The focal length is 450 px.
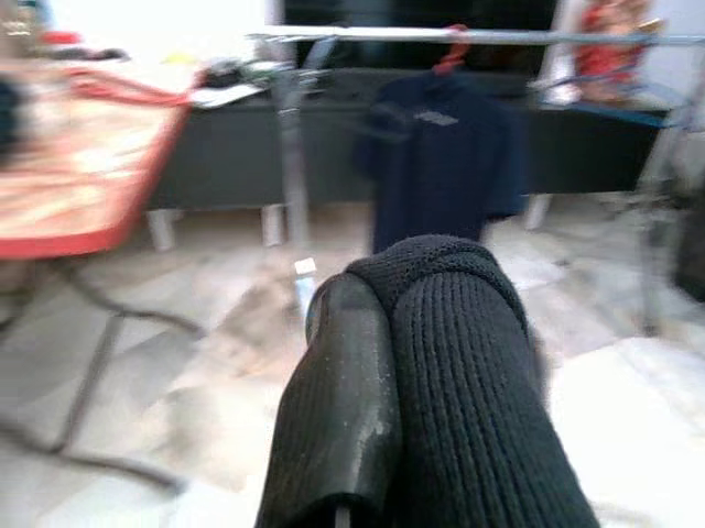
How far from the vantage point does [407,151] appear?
1.002 metres

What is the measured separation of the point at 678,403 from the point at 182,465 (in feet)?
4.038

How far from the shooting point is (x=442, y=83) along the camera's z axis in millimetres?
909

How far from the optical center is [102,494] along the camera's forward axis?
2.930 feet

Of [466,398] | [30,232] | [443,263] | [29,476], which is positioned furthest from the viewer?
[29,476]

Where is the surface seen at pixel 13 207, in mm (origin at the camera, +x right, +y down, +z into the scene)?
(-289, -48, 374)

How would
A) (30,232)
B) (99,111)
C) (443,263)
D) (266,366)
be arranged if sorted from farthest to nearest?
(266,366)
(99,111)
(30,232)
(443,263)

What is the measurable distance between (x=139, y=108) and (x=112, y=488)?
0.752 m

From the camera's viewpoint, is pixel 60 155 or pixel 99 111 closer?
pixel 60 155

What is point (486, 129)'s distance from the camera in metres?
0.904

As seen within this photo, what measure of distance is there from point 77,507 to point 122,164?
756 mm

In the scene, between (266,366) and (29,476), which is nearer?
(29,476)

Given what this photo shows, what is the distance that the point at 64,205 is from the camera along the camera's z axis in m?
0.394

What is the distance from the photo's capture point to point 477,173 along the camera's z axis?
94.9 centimetres

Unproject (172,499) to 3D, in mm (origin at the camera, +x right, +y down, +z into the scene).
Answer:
(-368, 477, 890)

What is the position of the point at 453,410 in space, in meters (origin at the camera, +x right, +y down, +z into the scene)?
(0.013, 0.020, 0.060)

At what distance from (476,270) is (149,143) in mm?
590

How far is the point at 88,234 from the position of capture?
37.2 centimetres

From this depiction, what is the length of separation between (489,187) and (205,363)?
0.856 m

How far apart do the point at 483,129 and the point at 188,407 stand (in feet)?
3.057

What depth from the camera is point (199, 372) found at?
3.856 ft

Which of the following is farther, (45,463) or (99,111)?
(45,463)

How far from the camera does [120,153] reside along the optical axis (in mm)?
522
